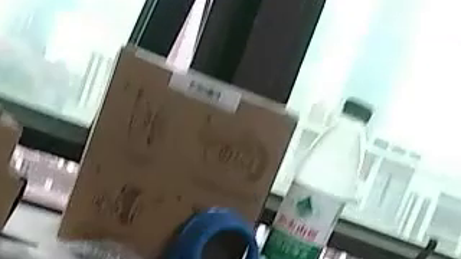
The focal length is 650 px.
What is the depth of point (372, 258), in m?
0.809
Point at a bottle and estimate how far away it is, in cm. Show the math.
Position in the image: (323, 186)
Opposite edges: (297, 172), (350, 200)
Size in pixels = √((350 - 297)² + (200 - 172)²) = 60 px
True size ≈ 5.7 cm
Distance = focal length × true size / size in pixels = 650 × 5.7 / 60 = 61.8 cm
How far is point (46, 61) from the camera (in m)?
0.727
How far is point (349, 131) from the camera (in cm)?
62.0
